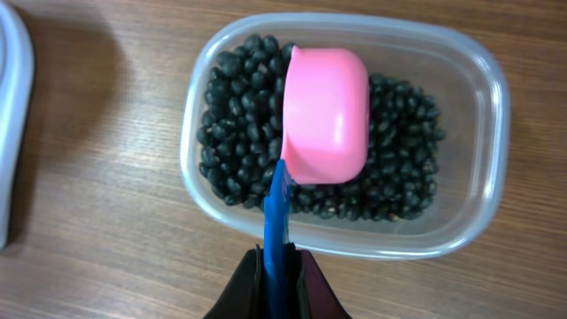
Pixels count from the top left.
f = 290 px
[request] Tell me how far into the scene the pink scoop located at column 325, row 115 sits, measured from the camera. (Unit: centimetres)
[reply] 12.8
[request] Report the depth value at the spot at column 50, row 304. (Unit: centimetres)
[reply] 23.2
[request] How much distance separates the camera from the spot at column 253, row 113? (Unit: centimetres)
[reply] 15.3
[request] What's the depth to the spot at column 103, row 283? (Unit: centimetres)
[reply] 22.8
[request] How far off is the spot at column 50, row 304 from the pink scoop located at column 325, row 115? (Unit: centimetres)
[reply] 27.0
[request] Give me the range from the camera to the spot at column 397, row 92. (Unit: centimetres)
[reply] 18.2
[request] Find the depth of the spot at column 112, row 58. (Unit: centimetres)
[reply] 24.2
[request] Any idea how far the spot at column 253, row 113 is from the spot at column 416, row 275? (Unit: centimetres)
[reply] 16.1
